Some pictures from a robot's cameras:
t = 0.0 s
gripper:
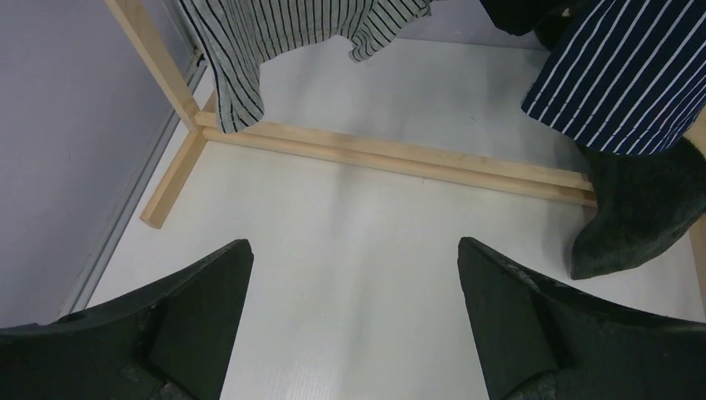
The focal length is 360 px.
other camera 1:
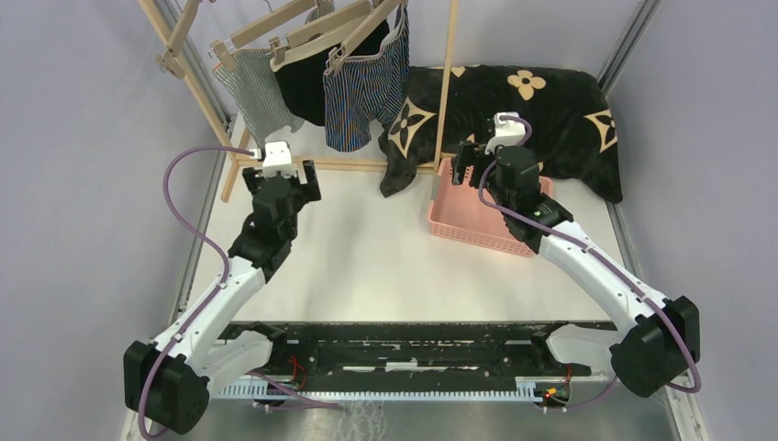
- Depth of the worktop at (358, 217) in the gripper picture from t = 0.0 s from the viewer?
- 40.9 centimetres
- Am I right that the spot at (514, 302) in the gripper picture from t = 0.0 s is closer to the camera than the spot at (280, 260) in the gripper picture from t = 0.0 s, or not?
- yes
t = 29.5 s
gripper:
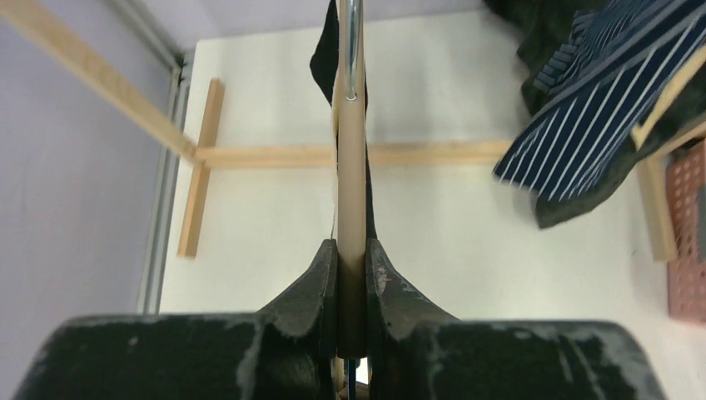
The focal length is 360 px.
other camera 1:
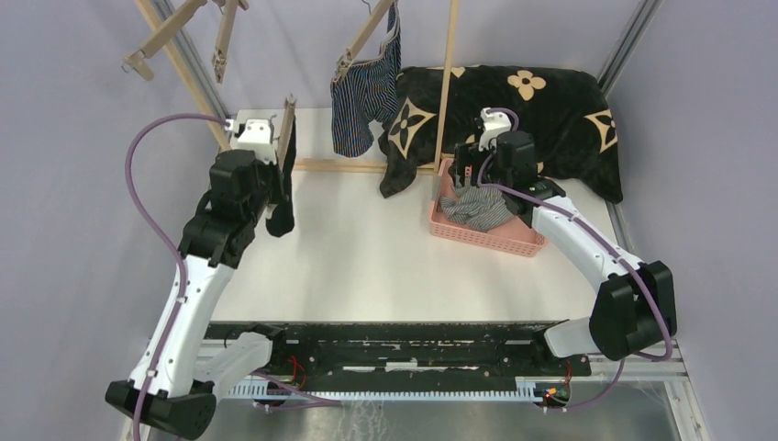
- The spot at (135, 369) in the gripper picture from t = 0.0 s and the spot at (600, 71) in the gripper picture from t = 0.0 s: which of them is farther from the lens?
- the spot at (600, 71) in the gripper picture from t = 0.0 s
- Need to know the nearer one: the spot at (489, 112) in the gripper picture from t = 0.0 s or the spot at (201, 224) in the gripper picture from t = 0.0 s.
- the spot at (201, 224) in the gripper picture from t = 0.0 s
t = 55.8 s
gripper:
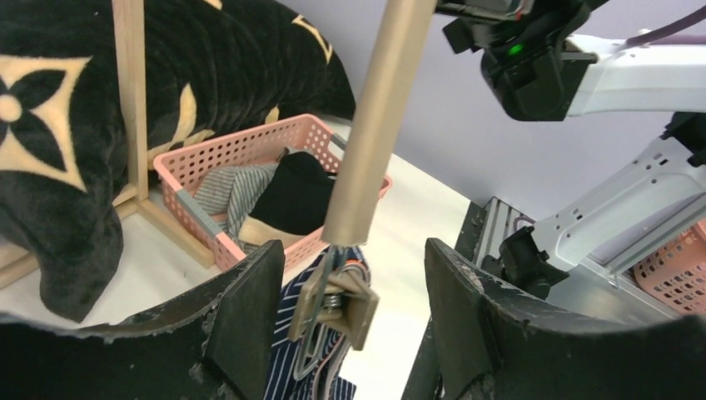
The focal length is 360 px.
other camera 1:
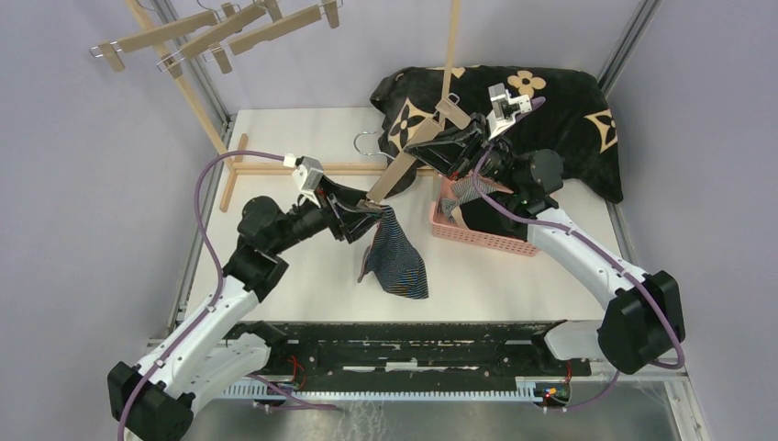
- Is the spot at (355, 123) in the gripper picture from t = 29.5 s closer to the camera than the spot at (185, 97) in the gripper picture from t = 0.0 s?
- yes
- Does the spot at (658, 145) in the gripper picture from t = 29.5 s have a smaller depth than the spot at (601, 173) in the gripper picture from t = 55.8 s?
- yes
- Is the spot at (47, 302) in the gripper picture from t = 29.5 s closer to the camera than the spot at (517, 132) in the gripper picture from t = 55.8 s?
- yes
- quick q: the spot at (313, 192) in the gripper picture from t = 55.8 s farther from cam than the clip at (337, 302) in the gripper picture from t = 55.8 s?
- yes
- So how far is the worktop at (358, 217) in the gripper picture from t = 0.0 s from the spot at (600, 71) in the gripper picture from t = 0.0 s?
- 28.4 centimetres
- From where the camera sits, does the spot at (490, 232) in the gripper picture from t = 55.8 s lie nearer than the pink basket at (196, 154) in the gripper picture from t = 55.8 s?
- no
